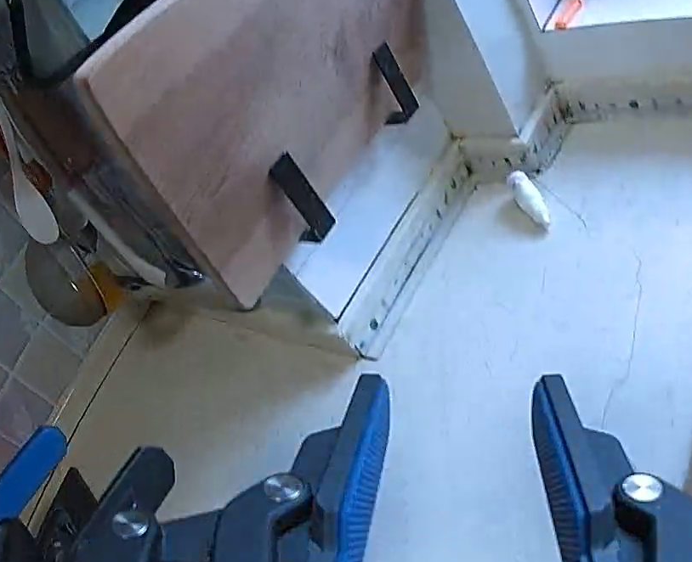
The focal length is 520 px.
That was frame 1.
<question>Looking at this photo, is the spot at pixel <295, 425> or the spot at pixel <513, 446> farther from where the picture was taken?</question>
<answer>The spot at pixel <295, 425>.</answer>
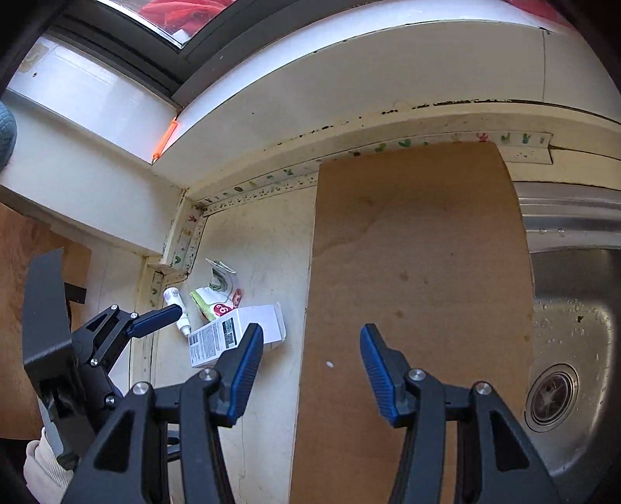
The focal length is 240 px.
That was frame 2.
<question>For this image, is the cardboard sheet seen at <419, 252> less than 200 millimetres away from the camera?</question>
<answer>Yes.</answer>
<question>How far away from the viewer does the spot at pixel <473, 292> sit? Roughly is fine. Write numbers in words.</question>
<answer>One hundred twenty-four millimetres.</answer>
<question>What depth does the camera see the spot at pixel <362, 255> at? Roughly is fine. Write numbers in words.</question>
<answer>One hundred seventy-one millimetres.</answer>
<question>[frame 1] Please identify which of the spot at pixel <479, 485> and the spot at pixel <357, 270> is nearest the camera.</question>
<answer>The spot at pixel <479, 485>.</answer>
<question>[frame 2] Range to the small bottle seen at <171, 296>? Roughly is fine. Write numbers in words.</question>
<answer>Two hundred eighty-four millimetres.</answer>
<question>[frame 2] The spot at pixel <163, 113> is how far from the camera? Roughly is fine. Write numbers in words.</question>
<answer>Two hundred fifty-two millimetres.</answer>
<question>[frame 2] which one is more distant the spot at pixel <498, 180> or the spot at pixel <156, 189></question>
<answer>The spot at pixel <156, 189>.</answer>
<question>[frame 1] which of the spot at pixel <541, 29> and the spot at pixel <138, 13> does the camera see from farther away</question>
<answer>The spot at pixel <541, 29>.</answer>
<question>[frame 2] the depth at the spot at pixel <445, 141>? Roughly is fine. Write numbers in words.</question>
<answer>One hundred fifty-five millimetres.</answer>
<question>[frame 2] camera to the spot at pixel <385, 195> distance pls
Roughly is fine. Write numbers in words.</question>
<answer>One hundred seventy-four millimetres.</answer>
